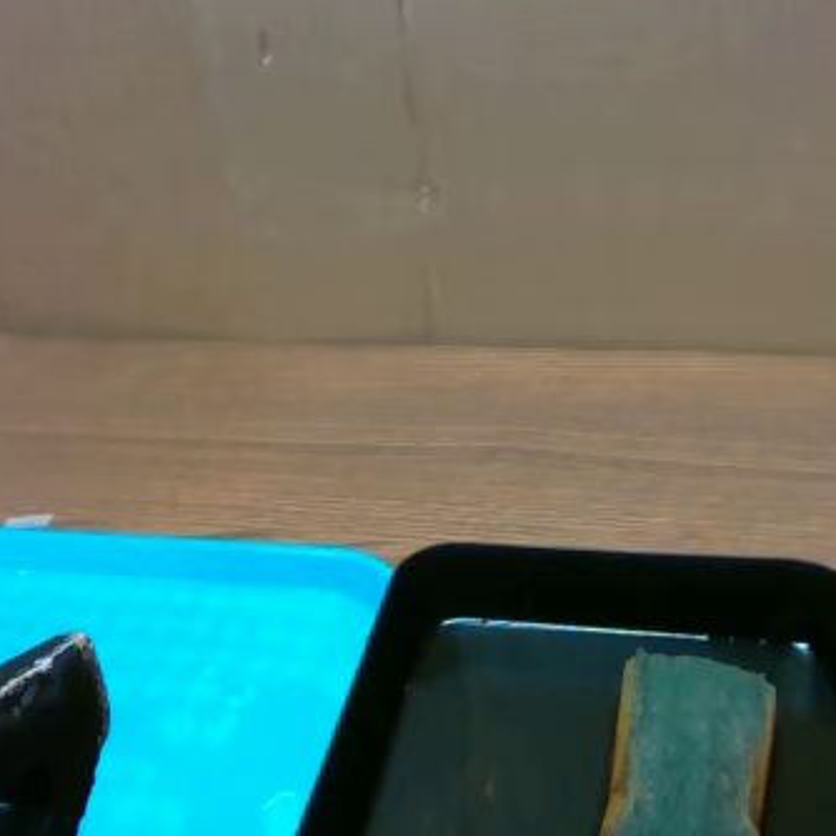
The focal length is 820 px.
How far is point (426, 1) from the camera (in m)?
0.548
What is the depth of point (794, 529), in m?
0.423
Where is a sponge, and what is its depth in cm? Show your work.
Pixel: (699, 737)
Edge pixels: (617, 740), (769, 761)
Apparent span = sqrt((769 - 617)^2 + (761 - 740)^2) = 153 px
Actual span: about 5.0 cm
Distance from the camera = focal length * actual span / apparent span = 820 * 5.0 / 153 = 26.8 cm
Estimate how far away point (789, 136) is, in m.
0.551
